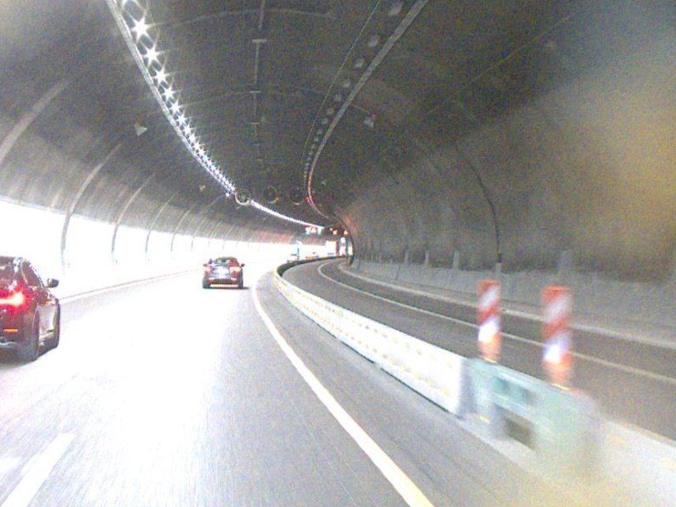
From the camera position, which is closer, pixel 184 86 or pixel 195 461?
pixel 195 461

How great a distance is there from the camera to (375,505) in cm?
848

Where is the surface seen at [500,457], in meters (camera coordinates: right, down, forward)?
(1.26, 1.51, 10.81)

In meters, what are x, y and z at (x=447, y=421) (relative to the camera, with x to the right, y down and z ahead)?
(1.02, 1.51, 13.08)

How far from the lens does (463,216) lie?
5632 centimetres

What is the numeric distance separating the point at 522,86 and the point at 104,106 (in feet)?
54.9

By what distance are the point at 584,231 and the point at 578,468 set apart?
2878 centimetres

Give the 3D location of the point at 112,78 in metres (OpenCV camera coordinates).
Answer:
(-7.04, -5.22, 42.30)

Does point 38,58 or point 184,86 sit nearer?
point 38,58

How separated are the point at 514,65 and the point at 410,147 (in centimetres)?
2280

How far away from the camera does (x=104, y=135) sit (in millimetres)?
51699

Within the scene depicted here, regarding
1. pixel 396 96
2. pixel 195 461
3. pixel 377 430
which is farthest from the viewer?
pixel 396 96

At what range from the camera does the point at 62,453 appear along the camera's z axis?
34.4 ft

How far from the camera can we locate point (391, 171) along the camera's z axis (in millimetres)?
68948

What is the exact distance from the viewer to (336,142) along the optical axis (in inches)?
2905

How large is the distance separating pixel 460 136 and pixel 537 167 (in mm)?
7322

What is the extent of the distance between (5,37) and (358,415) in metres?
17.9

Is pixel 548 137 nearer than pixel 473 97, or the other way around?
pixel 548 137

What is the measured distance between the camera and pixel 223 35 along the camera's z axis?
1680 inches

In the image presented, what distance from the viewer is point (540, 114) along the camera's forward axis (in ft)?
119

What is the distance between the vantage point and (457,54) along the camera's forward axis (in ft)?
123

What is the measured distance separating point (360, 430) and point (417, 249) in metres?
60.9

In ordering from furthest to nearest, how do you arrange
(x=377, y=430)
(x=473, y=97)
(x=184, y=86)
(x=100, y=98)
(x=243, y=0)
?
(x=184, y=86) → (x=100, y=98) → (x=473, y=97) → (x=243, y=0) → (x=377, y=430)
